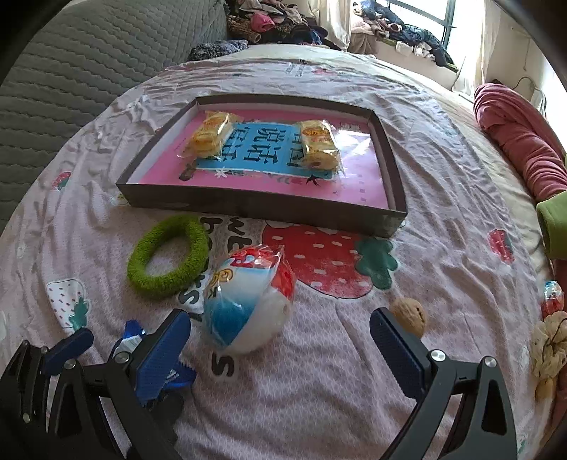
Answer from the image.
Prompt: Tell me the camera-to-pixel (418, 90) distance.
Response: 484mm

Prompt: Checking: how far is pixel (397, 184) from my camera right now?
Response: 188mm

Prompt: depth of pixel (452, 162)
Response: 260mm

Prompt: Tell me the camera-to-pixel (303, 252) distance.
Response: 177mm

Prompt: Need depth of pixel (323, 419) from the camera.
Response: 101mm

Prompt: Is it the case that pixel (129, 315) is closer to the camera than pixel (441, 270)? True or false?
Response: True

